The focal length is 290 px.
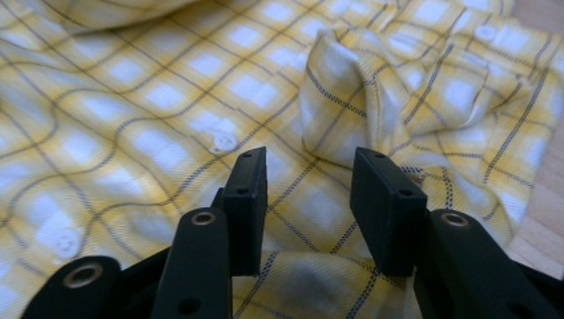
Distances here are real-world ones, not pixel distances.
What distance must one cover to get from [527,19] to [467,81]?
0.111m

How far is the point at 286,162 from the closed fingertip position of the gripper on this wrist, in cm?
1.9

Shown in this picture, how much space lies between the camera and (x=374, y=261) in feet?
0.258

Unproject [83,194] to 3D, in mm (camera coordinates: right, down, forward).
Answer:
(-85, 15, 122)

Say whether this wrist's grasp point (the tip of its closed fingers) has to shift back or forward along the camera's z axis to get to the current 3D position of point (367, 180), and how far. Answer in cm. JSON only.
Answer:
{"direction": "back", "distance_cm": 2.9}

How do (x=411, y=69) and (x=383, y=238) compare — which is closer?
(x=383, y=238)

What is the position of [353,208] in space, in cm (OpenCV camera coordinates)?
(2.3, 1.6, 9.3)

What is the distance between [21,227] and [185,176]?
67 millimetres

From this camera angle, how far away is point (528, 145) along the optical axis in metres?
0.128

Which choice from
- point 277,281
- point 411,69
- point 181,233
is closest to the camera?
point 181,233

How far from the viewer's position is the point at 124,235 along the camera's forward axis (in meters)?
0.115

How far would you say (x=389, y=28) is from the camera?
16.1 centimetres

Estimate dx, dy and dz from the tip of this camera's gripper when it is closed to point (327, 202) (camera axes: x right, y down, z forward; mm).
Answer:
(11, 12, 10)

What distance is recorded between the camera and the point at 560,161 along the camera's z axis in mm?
140

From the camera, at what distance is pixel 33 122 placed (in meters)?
0.137

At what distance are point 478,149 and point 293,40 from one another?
0.110 metres

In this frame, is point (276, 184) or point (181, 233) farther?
point (276, 184)

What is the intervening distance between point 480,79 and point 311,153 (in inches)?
3.32

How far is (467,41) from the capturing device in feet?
0.460

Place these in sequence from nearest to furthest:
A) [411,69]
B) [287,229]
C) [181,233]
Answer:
1. [181,233]
2. [287,229]
3. [411,69]

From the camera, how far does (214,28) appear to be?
168 millimetres

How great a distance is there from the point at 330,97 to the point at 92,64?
13.2 centimetres

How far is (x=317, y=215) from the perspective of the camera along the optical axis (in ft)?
0.393

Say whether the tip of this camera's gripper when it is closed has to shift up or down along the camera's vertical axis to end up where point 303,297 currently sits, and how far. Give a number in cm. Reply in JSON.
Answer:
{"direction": "down", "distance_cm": 3.4}

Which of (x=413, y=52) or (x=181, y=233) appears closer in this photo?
(x=181, y=233)

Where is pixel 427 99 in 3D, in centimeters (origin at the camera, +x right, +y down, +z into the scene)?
(6.6, -2.7, 12.9)
